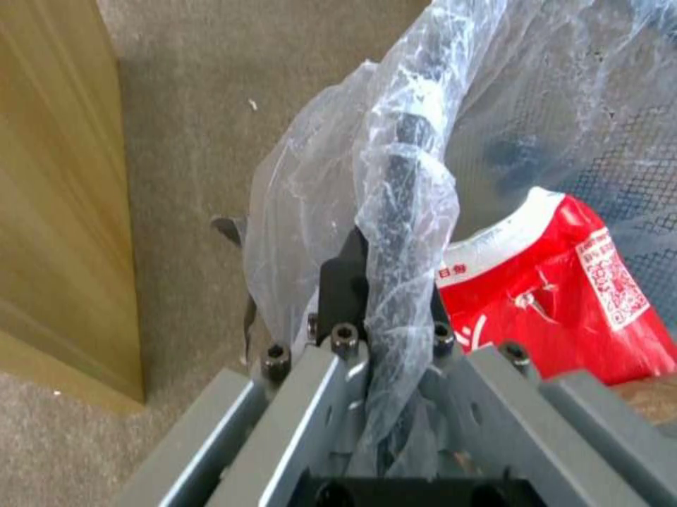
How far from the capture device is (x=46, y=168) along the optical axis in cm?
23.2

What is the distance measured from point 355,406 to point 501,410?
38 millimetres

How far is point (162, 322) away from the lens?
1.257 feet

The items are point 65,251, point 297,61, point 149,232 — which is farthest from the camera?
point 297,61

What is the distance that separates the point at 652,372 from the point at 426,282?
0.13 meters

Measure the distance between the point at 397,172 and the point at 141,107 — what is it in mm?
477

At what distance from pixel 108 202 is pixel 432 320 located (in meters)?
0.36

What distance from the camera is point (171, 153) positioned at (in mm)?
448

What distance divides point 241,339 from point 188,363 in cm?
5.9

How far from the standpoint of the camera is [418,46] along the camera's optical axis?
0.10 m

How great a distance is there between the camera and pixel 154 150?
0.45 metres

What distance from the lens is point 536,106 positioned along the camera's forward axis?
174 millimetres

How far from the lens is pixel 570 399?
0.08 meters

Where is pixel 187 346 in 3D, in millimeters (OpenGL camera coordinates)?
(-167, -75, -380)

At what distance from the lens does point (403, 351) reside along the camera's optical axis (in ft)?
0.32

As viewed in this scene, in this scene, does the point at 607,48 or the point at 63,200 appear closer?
the point at 607,48

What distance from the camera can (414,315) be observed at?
0.10 m

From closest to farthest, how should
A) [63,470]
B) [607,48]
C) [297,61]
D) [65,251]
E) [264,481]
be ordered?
1. [264,481]
2. [607,48]
3. [65,251]
4. [63,470]
5. [297,61]

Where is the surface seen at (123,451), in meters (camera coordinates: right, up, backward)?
(-0.214, -0.146, -0.339)

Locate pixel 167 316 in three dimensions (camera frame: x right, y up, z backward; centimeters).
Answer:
(-19.3, -5.1, -38.6)

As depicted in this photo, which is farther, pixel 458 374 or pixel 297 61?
pixel 297 61

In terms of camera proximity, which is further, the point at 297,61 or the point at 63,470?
the point at 297,61

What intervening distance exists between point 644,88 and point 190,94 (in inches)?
19.27
